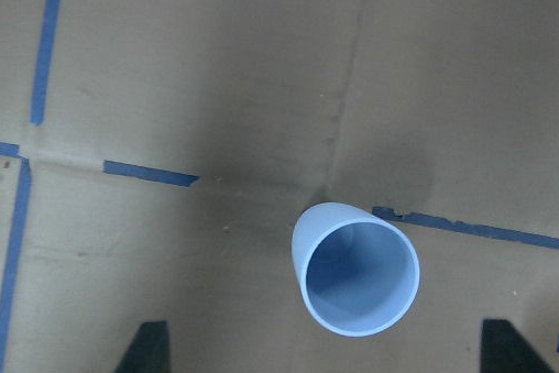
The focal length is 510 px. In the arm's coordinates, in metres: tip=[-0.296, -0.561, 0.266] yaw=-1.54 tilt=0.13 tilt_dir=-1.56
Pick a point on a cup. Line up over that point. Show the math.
Cup: pixel (354, 269)
Where the gripper would land: (262, 178)
Gap right in the image ≈ 0.071 m
Gap up in the image ≈ -0.072 m
Image right, in the arm's axes = (cos(yaw), sin(yaw)) = (cos(-1.54), sin(-1.54)) = (0.031, -1.000)
Image up, in the arm's axes = (-sin(yaw), cos(yaw)) = (1.000, 0.031)
Move = gap right · image right + gap up · image up = 0.071 · (0.031, -1.000) + (-0.072) · (1.000, 0.031) = (-0.070, -0.073) m
Goal = tip + move = (-0.296, -0.561) + (-0.070, -0.073) = (-0.366, -0.634) m
Distance to move = √((-0.070)² + (-0.073)²) = 0.101 m
Already lined up (within 0.02 m)? 0.101 ≥ 0.02, so no
